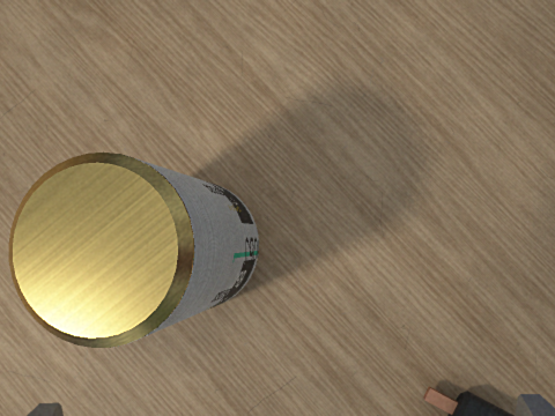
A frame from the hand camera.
Euclidean distance the can at pixel (126,249) to pixel (286,388) (cm): 15
further back: the can at pixel (126,249) or pixel (423,14): pixel (423,14)
pixel (337,51) z-depth (cm): 32
pixel (42,210)-pixel (74,403) closer to camera: pixel (42,210)
